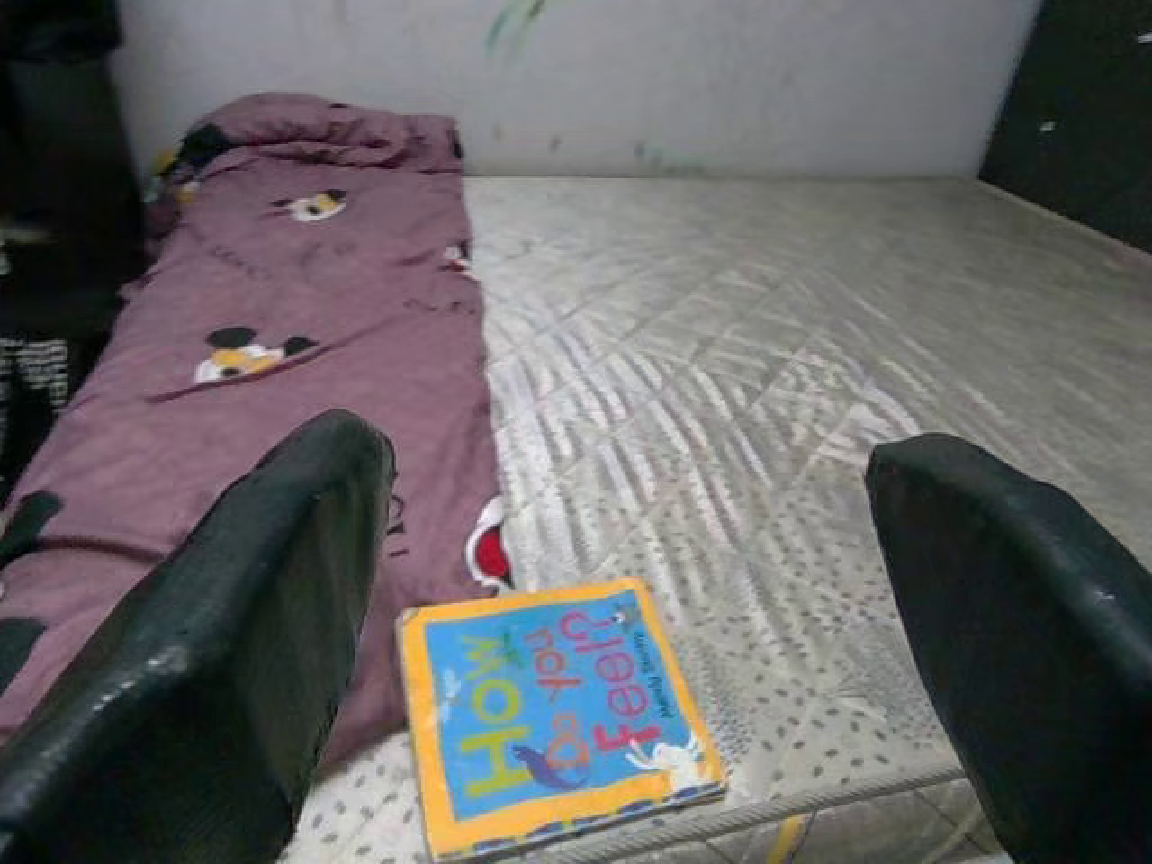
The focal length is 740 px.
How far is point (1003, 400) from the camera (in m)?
0.875
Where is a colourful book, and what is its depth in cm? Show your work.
Location: (558, 724)
Edges: (415, 737), (689, 697)
Size in the image = √((689 - 415)² + (737 - 697)²) = 277 px
Actual size ≈ 17.9 cm
Depth = focal length · actual size / size in the image = 740 · 17.9 / 277 = 47.8 cm
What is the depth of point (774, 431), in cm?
78.0
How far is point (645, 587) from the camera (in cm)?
55.6
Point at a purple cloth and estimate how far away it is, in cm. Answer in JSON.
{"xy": [306, 292], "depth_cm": 92.0}
